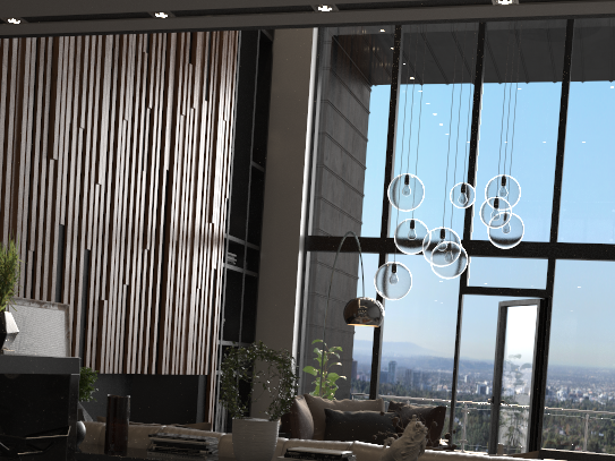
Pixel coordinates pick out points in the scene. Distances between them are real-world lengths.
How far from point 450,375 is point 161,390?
3171 millimetres

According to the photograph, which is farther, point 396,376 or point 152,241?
point 396,376

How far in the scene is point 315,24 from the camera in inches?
179

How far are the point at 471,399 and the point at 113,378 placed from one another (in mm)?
20427

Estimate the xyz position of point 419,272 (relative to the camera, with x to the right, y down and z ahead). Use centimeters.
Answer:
(116, 44, 1039)

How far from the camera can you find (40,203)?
625 centimetres

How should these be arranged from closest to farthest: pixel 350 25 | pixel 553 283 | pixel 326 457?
pixel 326 457
pixel 350 25
pixel 553 283

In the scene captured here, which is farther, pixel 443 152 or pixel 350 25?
pixel 443 152

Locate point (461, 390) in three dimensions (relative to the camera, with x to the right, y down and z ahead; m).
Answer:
(4.31, 4.43, 27.41)

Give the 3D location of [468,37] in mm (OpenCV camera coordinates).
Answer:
(1634, -1911, 10597)

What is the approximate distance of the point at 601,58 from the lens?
10.2 metres

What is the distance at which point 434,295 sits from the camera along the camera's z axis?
406 inches

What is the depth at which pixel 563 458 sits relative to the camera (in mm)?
9623

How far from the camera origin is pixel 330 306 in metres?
10.6

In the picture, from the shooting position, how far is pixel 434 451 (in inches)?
177

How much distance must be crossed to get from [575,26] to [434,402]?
3.96 m

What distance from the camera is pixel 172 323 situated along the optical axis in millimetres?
8132

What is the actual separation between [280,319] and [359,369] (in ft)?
3.25

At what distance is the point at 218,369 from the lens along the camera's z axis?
952cm

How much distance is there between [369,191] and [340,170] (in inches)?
15.8

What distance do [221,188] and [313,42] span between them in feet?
7.95

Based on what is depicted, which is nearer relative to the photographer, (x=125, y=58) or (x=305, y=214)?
(x=125, y=58)

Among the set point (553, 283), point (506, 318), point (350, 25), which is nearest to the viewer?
point (350, 25)
